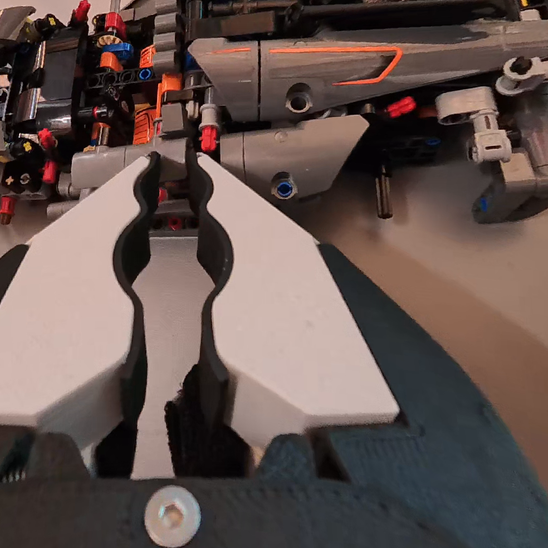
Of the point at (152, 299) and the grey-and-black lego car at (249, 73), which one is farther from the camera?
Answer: the point at (152, 299)
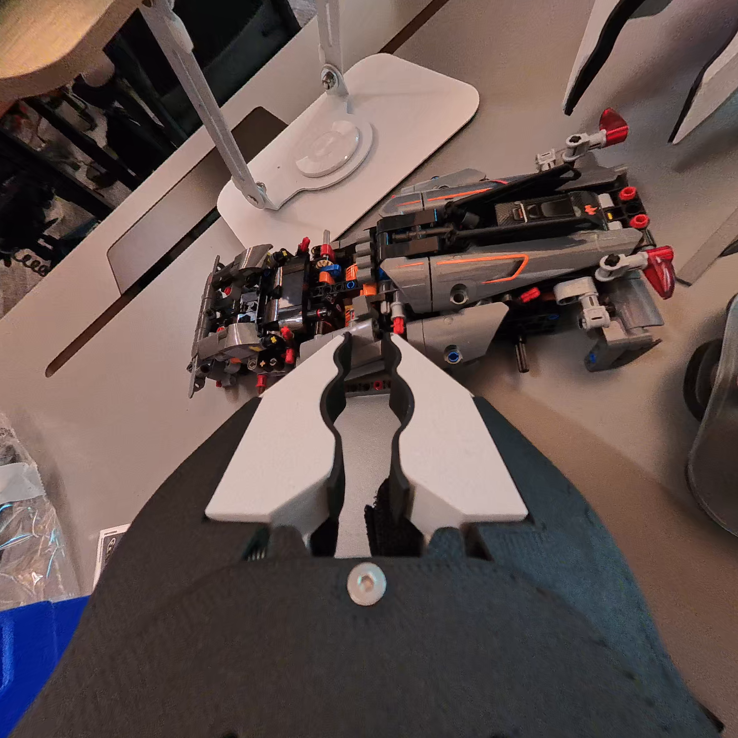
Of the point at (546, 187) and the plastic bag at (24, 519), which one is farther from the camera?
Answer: the plastic bag at (24, 519)
